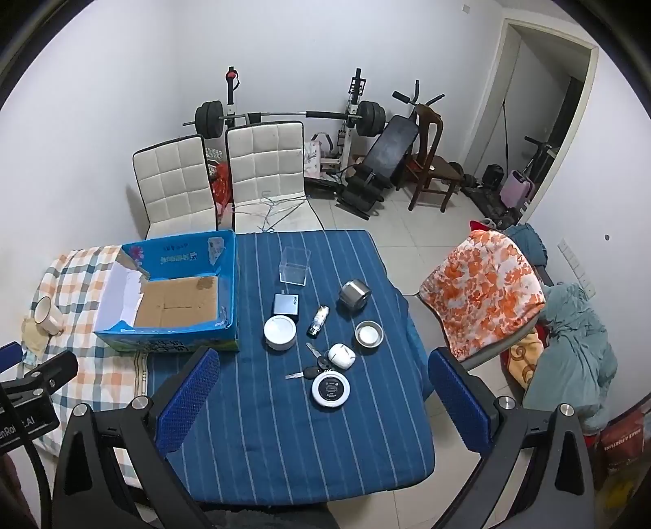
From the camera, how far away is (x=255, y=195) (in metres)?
1.280

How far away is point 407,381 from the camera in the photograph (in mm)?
485

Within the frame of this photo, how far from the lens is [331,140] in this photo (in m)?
1.993

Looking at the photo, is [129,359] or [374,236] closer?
[129,359]

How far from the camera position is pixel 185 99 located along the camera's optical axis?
4.632 feet

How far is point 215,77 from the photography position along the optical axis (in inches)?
53.03

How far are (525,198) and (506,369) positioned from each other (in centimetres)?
169.7

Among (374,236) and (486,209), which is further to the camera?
(486,209)

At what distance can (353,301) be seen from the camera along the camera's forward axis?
1.713ft

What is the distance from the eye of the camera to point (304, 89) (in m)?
1.555

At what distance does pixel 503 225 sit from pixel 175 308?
102.13 inches

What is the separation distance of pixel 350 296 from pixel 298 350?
15.5 cm

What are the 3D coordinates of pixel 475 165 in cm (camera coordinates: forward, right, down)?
(216.9, 165.8, -120.7)

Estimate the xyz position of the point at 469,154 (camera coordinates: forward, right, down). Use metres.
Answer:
(2.059, 1.518, -1.261)

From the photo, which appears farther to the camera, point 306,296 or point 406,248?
point 406,248

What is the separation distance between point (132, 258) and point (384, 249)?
1512 millimetres

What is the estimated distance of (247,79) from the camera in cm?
139.8

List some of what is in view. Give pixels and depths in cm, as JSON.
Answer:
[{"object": "round white-rimmed black disc", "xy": [330, 389], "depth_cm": 44.3}, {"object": "table", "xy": [284, 447], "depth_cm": 37.9}, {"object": "blue striped cloth", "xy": [366, 427], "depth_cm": 41.8}]
